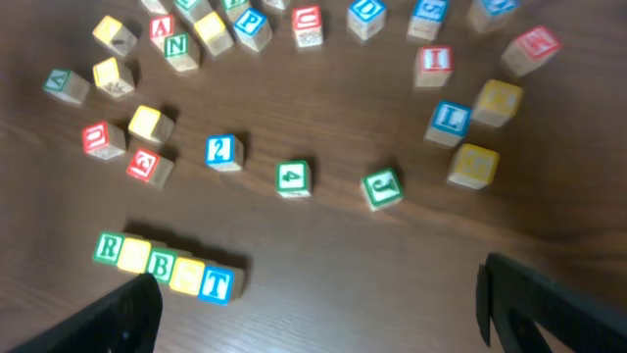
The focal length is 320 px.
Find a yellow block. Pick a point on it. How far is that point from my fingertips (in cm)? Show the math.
Where the fingertips would meet: pixel (309, 292), depth ≈ 9.5 cm
Yellow block: pixel (188, 273), depth ≈ 29.9 cm
Ahead = object depth - fingertip depth = 29.9 - 9.5 = 20.4 cm
Right of the fingertips ≈ -11.5 cm
Down from the fingertips ≈ 5.8 cm
Total distance = √(ahead² + right² + down²) = √(20.4² + (-11.5)² + 5.8²) = 24.1 cm
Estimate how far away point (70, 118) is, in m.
0.397
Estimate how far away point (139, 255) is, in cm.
30.9
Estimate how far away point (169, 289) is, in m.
0.329
